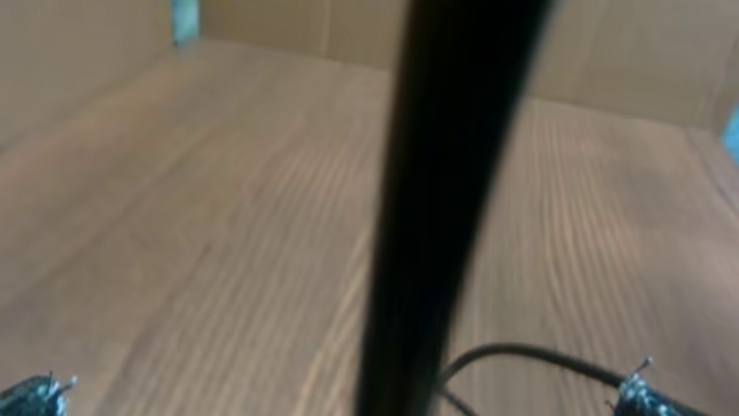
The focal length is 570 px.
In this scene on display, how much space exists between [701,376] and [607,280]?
10.7cm

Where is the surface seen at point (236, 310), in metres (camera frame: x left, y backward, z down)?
(0.096, -0.406, 0.074)

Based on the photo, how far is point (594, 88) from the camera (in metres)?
0.828

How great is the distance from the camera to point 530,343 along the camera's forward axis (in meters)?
0.418

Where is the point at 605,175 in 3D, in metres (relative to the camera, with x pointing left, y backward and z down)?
(-0.271, -0.664, -0.037)

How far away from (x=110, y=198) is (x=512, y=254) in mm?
364

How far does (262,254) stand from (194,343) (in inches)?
4.22

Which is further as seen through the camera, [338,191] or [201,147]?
[201,147]

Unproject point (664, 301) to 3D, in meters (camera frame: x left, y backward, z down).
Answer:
(-0.245, -0.479, 0.078)

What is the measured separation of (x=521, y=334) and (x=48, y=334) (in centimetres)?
33.0

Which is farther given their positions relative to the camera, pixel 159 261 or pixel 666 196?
pixel 666 196

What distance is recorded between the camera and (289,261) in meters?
0.462

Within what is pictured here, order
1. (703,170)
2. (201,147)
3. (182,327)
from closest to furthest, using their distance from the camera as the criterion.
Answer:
1. (182,327)
2. (201,147)
3. (703,170)

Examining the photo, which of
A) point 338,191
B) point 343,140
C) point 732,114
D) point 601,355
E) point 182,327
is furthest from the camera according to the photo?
point 732,114

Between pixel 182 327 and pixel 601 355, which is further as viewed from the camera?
pixel 601 355

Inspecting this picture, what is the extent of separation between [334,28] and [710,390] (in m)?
0.674

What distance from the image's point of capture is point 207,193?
0.529m

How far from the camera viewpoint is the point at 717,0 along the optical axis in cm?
74.4

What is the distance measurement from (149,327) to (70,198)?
7.33 inches

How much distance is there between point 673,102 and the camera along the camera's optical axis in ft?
2.683

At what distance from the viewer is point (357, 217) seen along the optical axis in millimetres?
527

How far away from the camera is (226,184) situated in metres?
0.546

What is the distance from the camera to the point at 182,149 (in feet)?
1.950
